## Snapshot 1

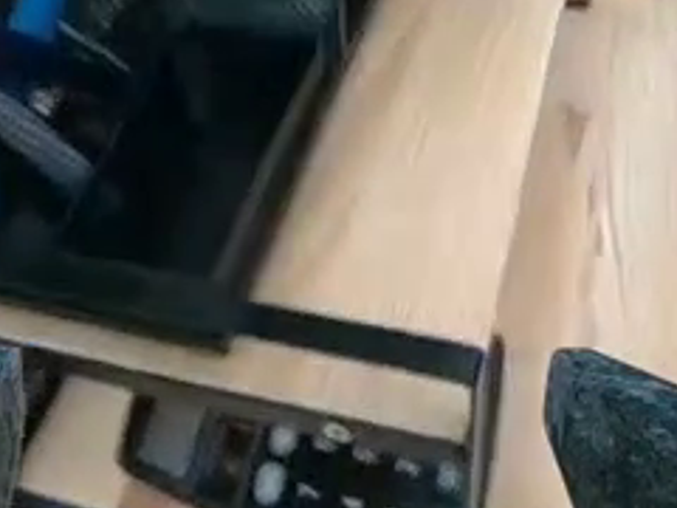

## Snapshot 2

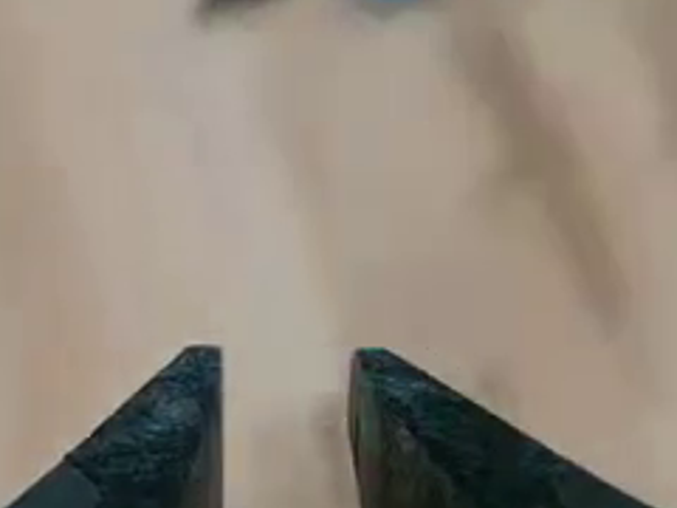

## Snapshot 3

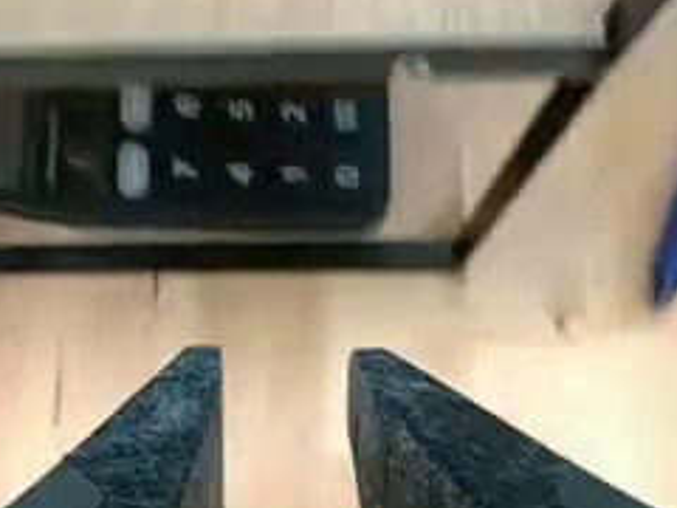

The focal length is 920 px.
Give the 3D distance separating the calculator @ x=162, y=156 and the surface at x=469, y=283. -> Estimated: 10.7 cm.
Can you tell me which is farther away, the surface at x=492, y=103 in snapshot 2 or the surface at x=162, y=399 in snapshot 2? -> The surface at x=492, y=103 in snapshot 2 is the more distant one.
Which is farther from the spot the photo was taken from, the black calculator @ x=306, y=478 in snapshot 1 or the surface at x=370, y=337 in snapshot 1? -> The black calculator @ x=306, y=478 in snapshot 1 is deeper.
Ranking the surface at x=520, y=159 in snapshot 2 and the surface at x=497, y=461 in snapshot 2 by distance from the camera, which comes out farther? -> The more distant is the surface at x=520, y=159 in snapshot 2.
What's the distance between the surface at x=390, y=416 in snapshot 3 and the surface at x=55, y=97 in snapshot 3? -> 21.5 cm
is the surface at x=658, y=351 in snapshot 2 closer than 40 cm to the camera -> Yep.
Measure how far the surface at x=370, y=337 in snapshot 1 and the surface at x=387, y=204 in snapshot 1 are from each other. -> I get 7.8 cm.
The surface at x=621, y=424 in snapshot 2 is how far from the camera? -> Estimated at 23.0 cm.
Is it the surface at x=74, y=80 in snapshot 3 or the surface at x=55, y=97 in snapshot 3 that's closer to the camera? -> The surface at x=74, y=80 in snapshot 3 is the nearer one.
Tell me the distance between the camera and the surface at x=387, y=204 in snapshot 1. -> Maybe 29.4 cm.
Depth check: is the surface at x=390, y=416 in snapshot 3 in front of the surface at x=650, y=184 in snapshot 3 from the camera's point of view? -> Yep.
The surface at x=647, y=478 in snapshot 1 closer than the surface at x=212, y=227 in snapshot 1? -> Yep.
